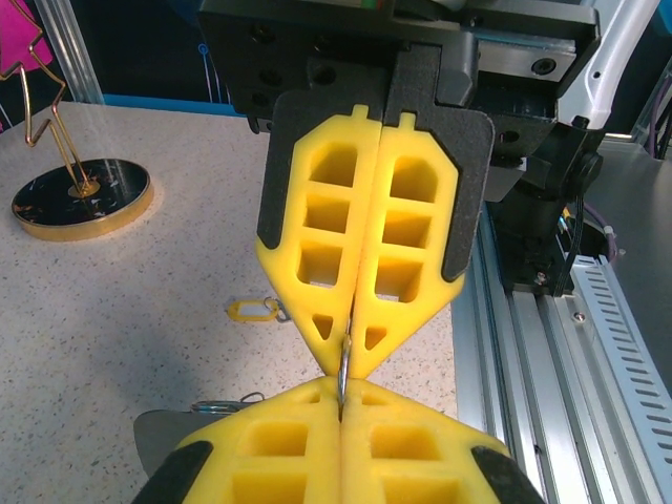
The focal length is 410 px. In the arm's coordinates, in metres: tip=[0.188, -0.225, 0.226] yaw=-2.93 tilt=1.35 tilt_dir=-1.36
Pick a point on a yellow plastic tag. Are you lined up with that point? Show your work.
Yellow plastic tag: at (252, 310)
Spot straight below the gripper: below the picture
Offset right in the picture ≈ -0.082 m
Offset up in the picture ≈ 0.212 m
Picture right, in the arm's axes = (cos(yaw), sin(yaw)) = (cos(-2.93), sin(-2.93)) = (-0.978, -0.210)
Picture up, in the arm's axes = (-sin(yaw), cos(yaw)) = (0.210, -0.978)
Move = offset right × picture right + offset up × picture up = -0.082 × (-0.978, -0.210) + 0.212 × (0.210, -0.978) = (0.125, -0.190) m
New position = tip + move = (0.188, -0.225) + (0.125, -0.190) = (0.313, -0.415) m
Length of the move = √(0.125² + (-0.190)²) = 0.227 m
Lined up (within 0.02 m)? 0.227 ≥ 0.02, so no
